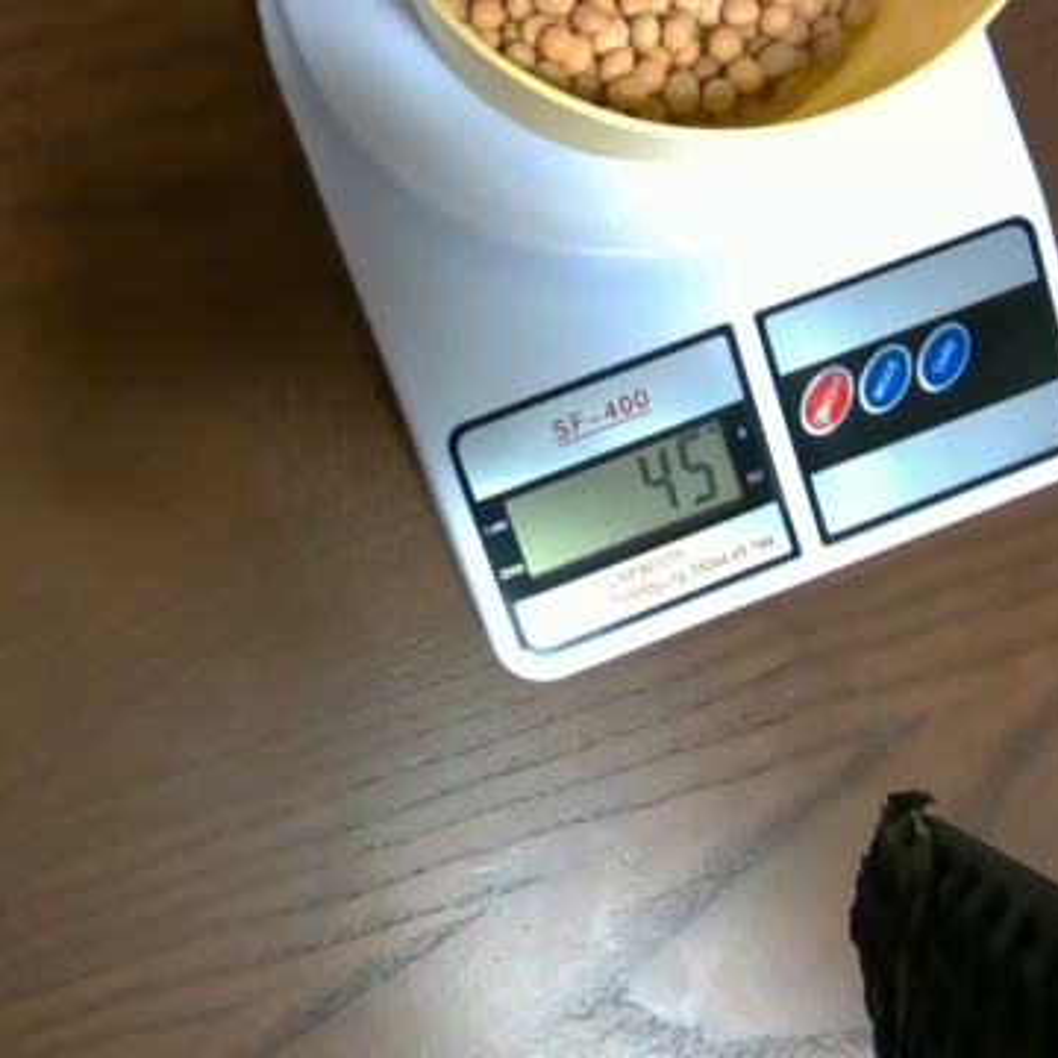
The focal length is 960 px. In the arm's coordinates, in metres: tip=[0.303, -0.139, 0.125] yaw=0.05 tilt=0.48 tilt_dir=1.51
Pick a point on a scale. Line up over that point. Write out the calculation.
Scale: pixel (357, 204)
Where the gripper would land: (386, 682)
Offset right in the picture ≈ -0.009 m
Offset up in the picture ≈ 0.106 m
Picture right, in the arm's axes = (cos(yaw), sin(yaw)) = (cos(0.05), sin(0.05)) = (0.999, 0.050)
Picture up, in the arm's axes = (-sin(yaw), cos(yaw)) = (-0.050, 0.999)
Move = offset right × picture right + offset up × picture up = -0.009 × (0.999, 0.050) + 0.106 × (-0.050, 0.999) = (-0.014, 0.105) m
Target = tip + move = (0.303, -0.139) + (-0.014, 0.105) = (0.289, -0.034) m
Length of the move = √((-0.014)² + 0.105²) = 0.106 m
Lined up before moving (within 0.02 m)? 0.106 ≥ 0.02, so no
